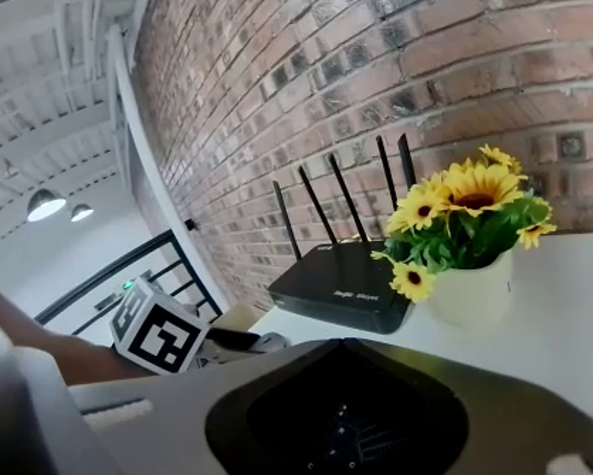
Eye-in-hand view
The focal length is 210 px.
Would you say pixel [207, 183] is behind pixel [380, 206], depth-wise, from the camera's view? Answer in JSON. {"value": true}
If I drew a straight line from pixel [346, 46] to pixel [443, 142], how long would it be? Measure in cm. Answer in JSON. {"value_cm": 26.0}
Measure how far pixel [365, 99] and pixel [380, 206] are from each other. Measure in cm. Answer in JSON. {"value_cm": 22.2}
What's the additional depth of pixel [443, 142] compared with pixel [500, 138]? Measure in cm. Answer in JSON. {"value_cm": 7.1}
